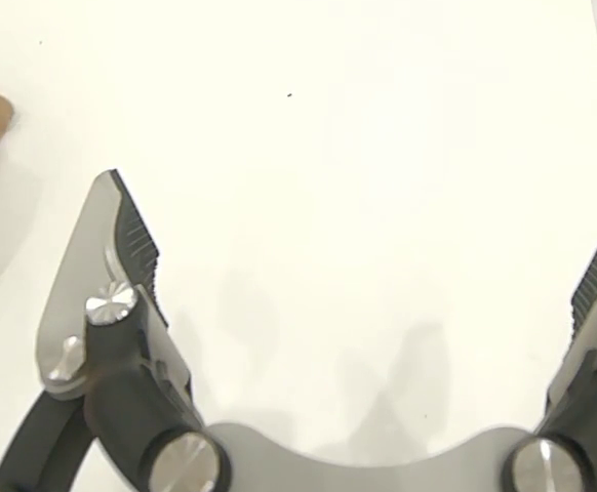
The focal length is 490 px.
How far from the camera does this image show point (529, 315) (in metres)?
0.261

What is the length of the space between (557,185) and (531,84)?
0.089 meters

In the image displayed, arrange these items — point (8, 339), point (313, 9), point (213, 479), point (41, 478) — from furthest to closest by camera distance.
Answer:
point (313, 9) → point (8, 339) → point (41, 478) → point (213, 479)

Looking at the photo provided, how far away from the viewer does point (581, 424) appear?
0.068 metres

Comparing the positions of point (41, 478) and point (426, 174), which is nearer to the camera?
point (41, 478)

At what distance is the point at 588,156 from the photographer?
30.7 centimetres

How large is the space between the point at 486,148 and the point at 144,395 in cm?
28.4

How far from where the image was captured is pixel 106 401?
0.082 meters

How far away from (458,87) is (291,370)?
222 mm

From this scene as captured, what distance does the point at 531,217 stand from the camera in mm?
286

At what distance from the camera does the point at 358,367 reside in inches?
9.79

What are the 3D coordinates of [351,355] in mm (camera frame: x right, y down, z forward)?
(29, 52, 251)

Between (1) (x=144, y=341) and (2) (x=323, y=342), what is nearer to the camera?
(1) (x=144, y=341)

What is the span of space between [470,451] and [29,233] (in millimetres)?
262

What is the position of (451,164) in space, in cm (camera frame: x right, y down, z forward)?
(10.0, -5.0, 30.1)

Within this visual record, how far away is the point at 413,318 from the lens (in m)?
0.259

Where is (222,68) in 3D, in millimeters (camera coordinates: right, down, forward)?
(-49, -120, 328)

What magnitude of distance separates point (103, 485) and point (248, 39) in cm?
27.3

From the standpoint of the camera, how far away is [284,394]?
24.3 cm

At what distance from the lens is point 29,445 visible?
0.087 meters

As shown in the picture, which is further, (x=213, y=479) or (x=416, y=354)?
(x=416, y=354)

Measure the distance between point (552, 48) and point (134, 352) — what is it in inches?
15.39

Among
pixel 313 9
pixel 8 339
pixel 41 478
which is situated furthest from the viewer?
pixel 313 9
